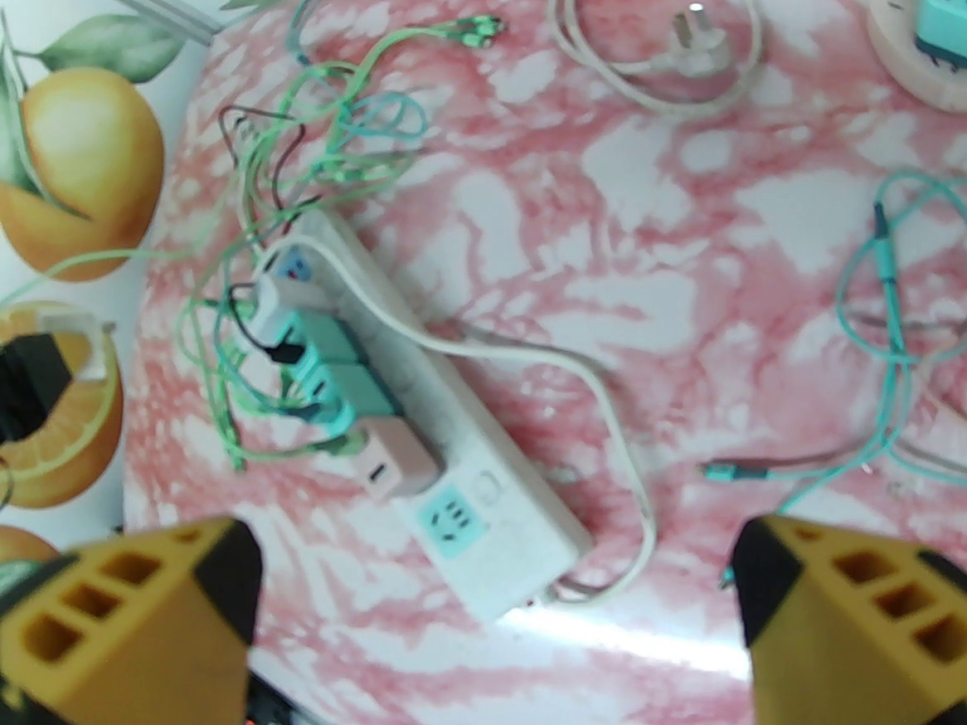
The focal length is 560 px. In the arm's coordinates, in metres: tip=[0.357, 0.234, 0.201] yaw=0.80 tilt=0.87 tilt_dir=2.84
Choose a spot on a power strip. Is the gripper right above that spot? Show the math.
Power strip: at (514, 504)
Spot straight below the gripper: (690, 480)
Gap right in the image ≈ -0.086 m
Gap up in the image ≈ -0.009 m
Image right, in the arm's axes = (cos(yaw), sin(yaw)) = (cos(0.80), sin(0.80)) = (0.697, 0.717)
Image up, in the arm's axes = (-sin(yaw), cos(yaw)) = (-0.717, 0.697)
Move = gap right * image right + gap up * image up = -0.086 * (0.697, 0.717) + (-0.009) * (-0.717, 0.697) = (-0.053, -0.068) m
New position = tip + move = (0.357, 0.234) + (-0.053, -0.068) = (0.304, 0.166) m
Length of the move = sqrt((-0.053)^2 + (-0.068)^2) = 0.086 m
Lined up (within 0.02 m)? 0.086 >= 0.02, so no
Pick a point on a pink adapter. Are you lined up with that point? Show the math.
Pink adapter: at (391, 462)
Spot straight below the gripper: (690, 480)
Gap right in the image ≈ -0.129 m
Gap up in the image ≈ 0.012 m
Image right, in the arm's axes = (cos(yaw), sin(yaw)) = (cos(0.80), sin(0.80)) = (0.697, 0.717)
Image up, in the arm's axes = (-sin(yaw), cos(yaw)) = (-0.717, 0.697)
Move = gap right * image right + gap up * image up = -0.129 * (0.697, 0.717) + 0.012 * (-0.717, 0.697) = (-0.099, -0.084) m
New position = tip + move = (0.357, 0.234) + (-0.099, -0.084) = (0.258, 0.150) m
Length of the move = sqrt((-0.099)^2 + (-0.084)^2) = 0.130 m
Lined up (within 0.02 m)? 0.130 >= 0.02, so no
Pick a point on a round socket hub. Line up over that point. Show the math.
Round socket hub: at (935, 72)
Spot straight below the gripper: (690, 480)
Gap right in the image ≈ 0.172 m
Gap up in the image ≈ 0.186 m
Image right, in the arm's axes = (cos(yaw), sin(yaw)) = (cos(0.80), sin(0.80)) = (0.697, 0.717)
Image up, in the arm's axes = (-sin(yaw), cos(yaw)) = (-0.717, 0.697)
Move = gap right * image right + gap up * image up = 0.172 * (0.697, 0.717) + 0.186 * (-0.717, 0.697) = (-0.013, 0.253) m
New position = tip + move = (0.357, 0.234) + (-0.013, 0.253) = (0.344, 0.487) m
Length of the move = sqrt((-0.013)^2 + 0.253^2) = 0.253 m
Lined up before the move (within 0.02 m)? 0.253 >= 0.02, so no
